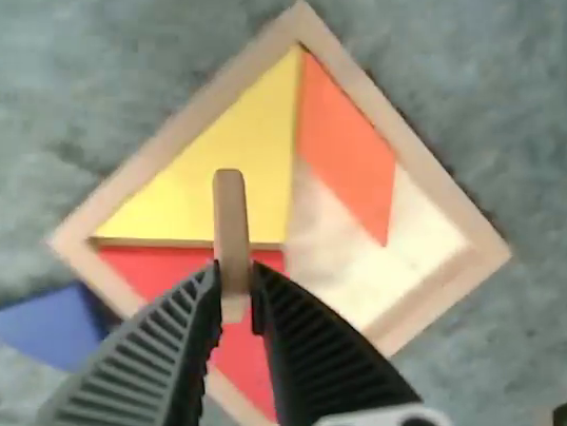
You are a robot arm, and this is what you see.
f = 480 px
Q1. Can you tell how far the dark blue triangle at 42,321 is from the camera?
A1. Approx. 16.6 cm

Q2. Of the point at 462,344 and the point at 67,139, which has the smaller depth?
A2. The point at 67,139

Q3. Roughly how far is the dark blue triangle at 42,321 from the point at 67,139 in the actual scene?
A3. Approx. 6.4 cm

